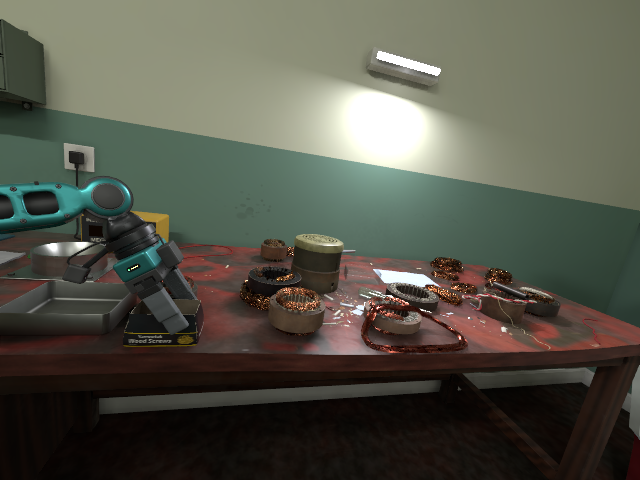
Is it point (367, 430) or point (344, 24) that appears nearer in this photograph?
point (344, 24)

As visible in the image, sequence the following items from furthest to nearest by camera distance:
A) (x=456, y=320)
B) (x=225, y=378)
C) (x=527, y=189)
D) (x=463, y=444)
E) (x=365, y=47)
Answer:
(x=527, y=189) → (x=463, y=444) → (x=365, y=47) → (x=456, y=320) → (x=225, y=378)

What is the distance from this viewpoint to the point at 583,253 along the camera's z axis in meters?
1.605

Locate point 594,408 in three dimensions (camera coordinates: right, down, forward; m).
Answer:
(0.857, 0.526, 0.868)

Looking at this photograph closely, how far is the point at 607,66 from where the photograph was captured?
4.441 feet

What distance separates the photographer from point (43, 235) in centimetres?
90.6

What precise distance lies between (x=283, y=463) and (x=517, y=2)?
82.14 inches

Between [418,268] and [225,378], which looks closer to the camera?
[225,378]

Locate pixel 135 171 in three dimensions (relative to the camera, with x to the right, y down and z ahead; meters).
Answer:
(-0.652, -0.242, 0.984)

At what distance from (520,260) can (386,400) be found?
1034 mm

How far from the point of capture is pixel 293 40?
1008mm

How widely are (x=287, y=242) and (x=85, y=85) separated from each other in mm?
847

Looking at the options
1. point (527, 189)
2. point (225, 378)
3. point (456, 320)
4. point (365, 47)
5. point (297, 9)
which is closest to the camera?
point (225, 378)

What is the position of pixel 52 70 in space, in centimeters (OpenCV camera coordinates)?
(-83.5, -52.9, 86.9)

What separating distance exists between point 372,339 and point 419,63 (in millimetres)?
1038

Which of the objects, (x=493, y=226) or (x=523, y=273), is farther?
(x=523, y=273)

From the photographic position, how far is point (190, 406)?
4.014 ft

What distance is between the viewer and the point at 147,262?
39.9cm

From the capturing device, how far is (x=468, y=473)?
1.112 m

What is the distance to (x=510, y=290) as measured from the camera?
0.802 meters

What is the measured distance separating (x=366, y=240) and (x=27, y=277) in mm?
1072

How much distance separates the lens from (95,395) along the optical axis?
103.9cm

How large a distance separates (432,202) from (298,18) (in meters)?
0.912
